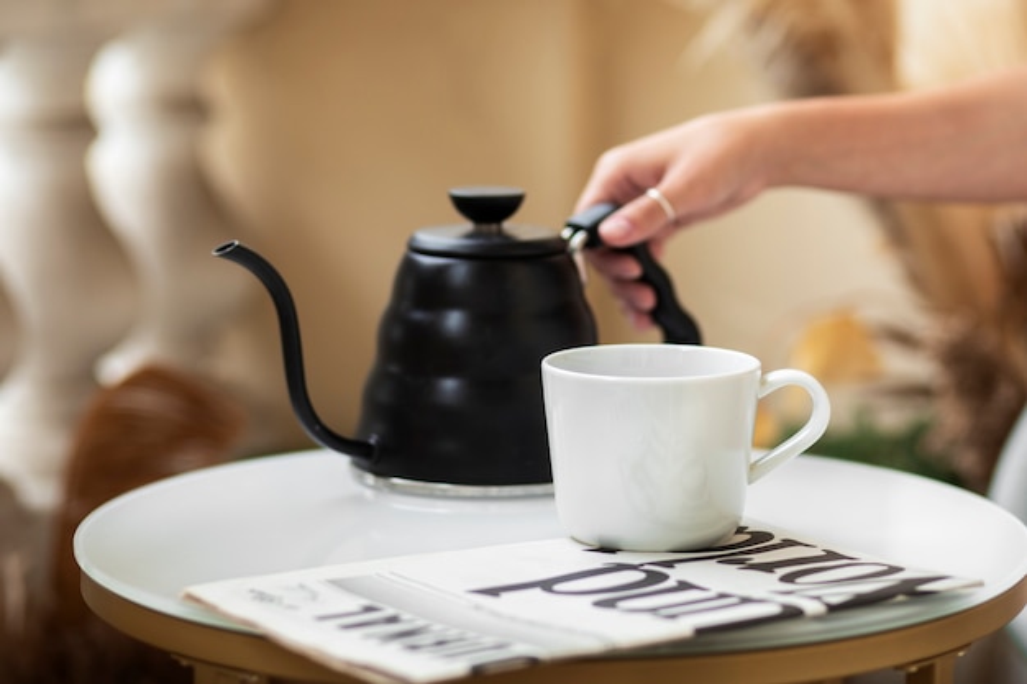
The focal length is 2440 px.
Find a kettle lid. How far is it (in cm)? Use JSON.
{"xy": [488, 228], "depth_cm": 138.4}
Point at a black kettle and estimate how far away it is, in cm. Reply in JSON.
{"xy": [463, 348], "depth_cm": 134.8}
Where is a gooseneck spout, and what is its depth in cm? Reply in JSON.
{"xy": [292, 351], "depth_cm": 136.5}
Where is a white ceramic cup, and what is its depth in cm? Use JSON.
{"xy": [660, 440], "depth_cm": 122.1}
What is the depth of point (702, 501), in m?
1.24
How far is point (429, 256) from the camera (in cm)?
136.7
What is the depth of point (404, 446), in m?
1.36
